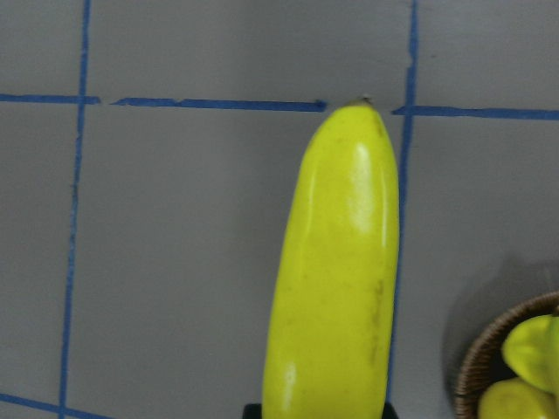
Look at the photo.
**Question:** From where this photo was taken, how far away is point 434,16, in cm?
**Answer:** About 42 centimetres.

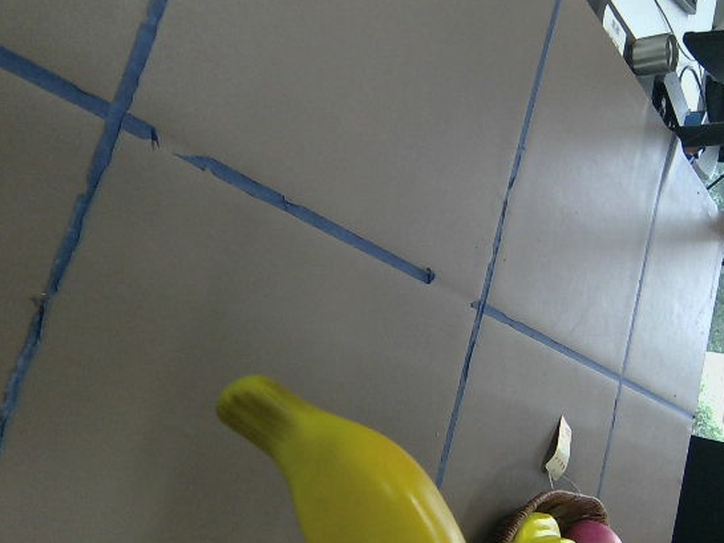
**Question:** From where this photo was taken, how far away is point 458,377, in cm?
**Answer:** About 60 centimetres.

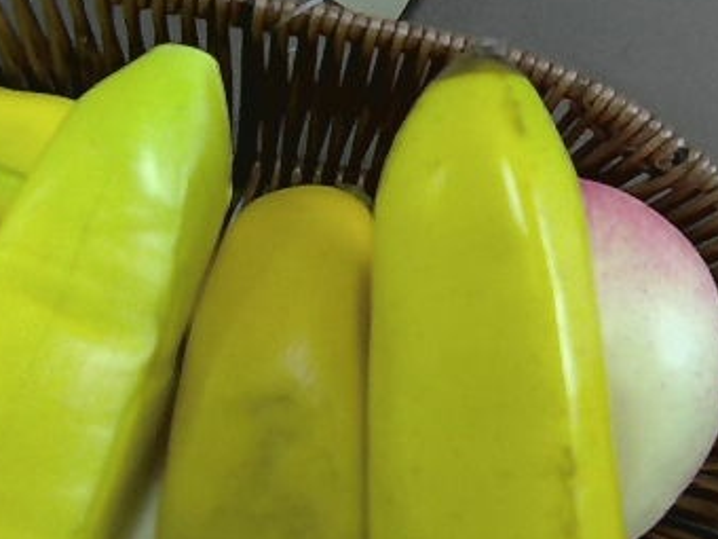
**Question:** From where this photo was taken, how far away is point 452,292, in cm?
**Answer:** About 15 centimetres.

